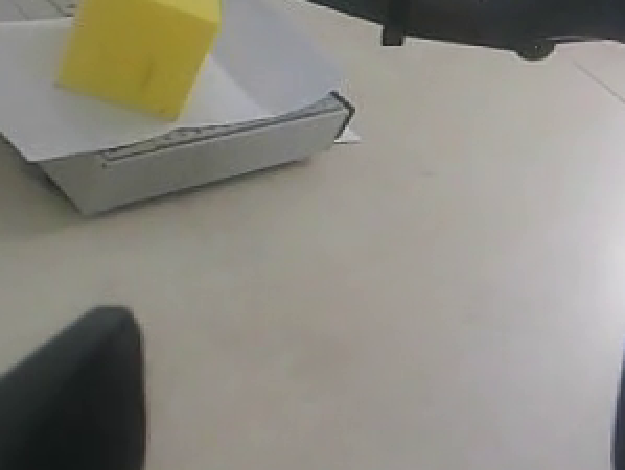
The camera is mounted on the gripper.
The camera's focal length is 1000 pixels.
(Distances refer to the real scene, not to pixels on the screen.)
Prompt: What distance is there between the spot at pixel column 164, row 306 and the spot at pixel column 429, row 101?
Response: Approx. 12.9 in.

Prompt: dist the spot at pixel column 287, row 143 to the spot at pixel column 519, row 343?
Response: Approx. 6.6 in.

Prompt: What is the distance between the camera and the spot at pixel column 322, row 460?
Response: Approx. 17.0 in.

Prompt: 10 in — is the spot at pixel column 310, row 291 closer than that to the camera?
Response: No.

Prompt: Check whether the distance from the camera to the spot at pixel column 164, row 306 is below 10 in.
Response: No.

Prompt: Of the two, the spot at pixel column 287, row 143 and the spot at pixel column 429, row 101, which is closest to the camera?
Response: The spot at pixel column 287, row 143.

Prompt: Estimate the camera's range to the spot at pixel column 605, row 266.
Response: Approx. 25.5 in.

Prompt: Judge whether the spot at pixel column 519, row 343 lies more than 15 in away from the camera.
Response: Yes.

